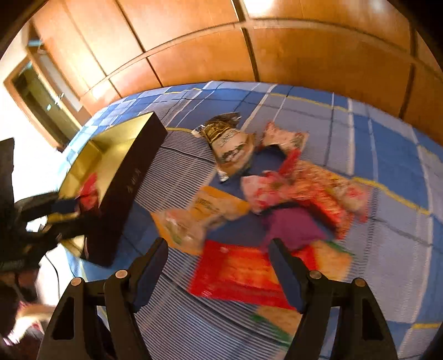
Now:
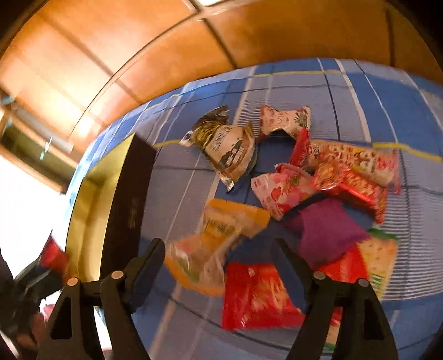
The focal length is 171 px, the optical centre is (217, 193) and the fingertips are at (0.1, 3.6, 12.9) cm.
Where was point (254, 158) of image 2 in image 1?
[249, 161]
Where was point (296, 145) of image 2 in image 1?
[287, 160]
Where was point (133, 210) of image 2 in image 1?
[133, 178]
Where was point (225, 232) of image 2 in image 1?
[211, 211]
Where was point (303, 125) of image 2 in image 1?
[297, 146]
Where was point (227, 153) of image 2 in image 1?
[229, 152]
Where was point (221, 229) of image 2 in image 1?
[208, 208]
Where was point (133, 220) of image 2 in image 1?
[131, 186]
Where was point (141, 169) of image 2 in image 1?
[149, 145]
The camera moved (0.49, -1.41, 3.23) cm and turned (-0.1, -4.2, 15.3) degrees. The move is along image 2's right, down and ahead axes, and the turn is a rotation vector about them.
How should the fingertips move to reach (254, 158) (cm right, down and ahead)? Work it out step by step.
In image 1: (249, 161)
Lens distortion: small
Corrected for the turn = (249, 161) rotated by (0.1, 4.2, -15.3) degrees = (252, 151)
Parallax in y = 151 - 158 = -7 px, too small to triangulate
Depth: about 16.3 cm
Right of the camera: about 3.6 cm
Down from the camera: about -3.5 cm
From the fingertips = (right, down, depth) - fingertips = (3.6, -3.5, 16.3) - (0.1, 3.6, 12.9) = (3.5, -7.1, 3.4) cm
Between the fingers? no
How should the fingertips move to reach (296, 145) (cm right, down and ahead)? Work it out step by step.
In image 1: (287, 160)
Lens distortion: too large to triangulate
Depth: about 14.5 cm
Right of the camera: about 7.5 cm
Down from the camera: about -4.6 cm
From the fingertips = (right, down, depth) - fingertips = (7.5, -4.6, 14.5) - (0.1, 3.6, 12.9) = (7.4, -8.2, 1.6) cm
Between the fingers? no
